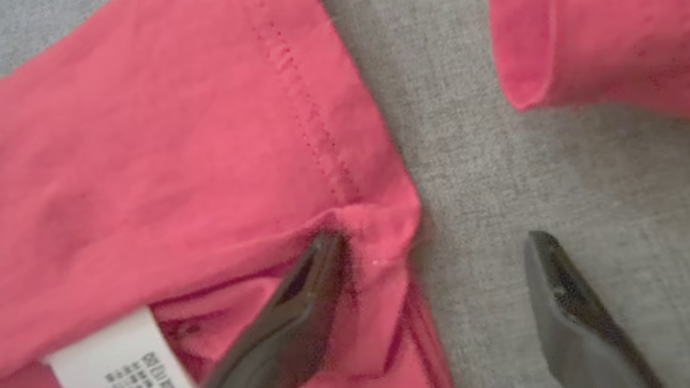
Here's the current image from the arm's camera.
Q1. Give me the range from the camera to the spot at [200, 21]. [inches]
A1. 4.8 inches.

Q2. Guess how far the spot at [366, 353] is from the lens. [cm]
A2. 9.7 centimeters.

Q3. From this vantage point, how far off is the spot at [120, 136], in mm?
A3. 125 millimeters.

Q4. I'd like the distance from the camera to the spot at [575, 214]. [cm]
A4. 9.3 centimeters.

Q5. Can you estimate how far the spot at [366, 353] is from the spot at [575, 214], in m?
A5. 0.054 meters.

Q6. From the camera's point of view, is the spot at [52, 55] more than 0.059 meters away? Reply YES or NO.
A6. YES.

